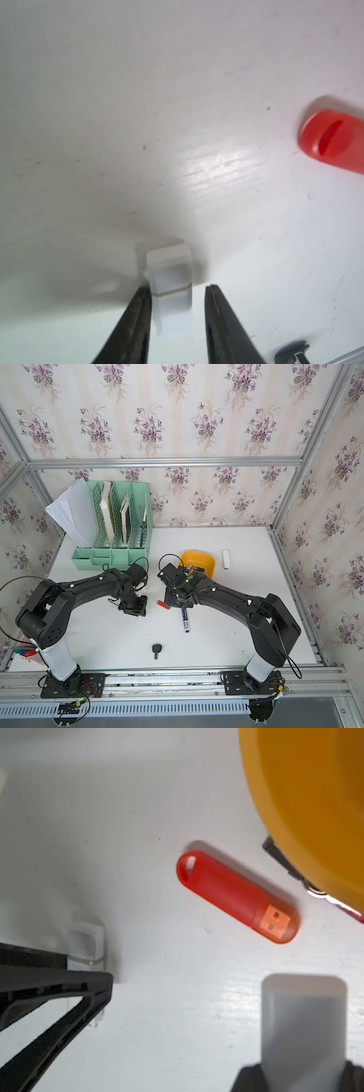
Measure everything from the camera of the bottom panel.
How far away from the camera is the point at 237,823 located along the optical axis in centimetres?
18.2

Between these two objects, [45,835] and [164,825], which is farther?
[45,835]

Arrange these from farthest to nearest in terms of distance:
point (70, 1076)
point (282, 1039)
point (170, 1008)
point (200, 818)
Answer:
point (70, 1076)
point (170, 1008)
point (200, 818)
point (282, 1039)

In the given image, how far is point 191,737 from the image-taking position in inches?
7.16

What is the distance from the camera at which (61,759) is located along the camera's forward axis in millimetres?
218

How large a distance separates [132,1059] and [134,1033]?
0.02 meters

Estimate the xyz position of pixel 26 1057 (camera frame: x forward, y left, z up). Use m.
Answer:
(0.198, 0.061, -0.057)

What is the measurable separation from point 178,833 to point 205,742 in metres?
0.04

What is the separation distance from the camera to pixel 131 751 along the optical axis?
199mm

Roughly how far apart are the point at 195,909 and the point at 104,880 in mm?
53

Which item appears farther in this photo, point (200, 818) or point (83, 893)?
point (83, 893)

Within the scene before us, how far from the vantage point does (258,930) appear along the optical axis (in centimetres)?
17.6

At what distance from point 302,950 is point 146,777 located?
109 millimetres

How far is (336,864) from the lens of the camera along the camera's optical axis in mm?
106

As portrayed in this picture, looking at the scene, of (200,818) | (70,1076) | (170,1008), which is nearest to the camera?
(200,818)

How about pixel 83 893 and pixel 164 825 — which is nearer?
pixel 164 825

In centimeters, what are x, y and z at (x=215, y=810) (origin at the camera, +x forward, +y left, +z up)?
(18.6, -1.7, 4.5)

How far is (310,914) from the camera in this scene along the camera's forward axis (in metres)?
0.17

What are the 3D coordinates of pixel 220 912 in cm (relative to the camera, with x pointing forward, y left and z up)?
(19.8, -2.1, -0.1)

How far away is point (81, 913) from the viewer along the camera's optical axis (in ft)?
0.78

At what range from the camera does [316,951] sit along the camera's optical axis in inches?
7.00

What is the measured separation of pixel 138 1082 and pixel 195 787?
0.16 metres

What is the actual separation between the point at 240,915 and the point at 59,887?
11.0cm
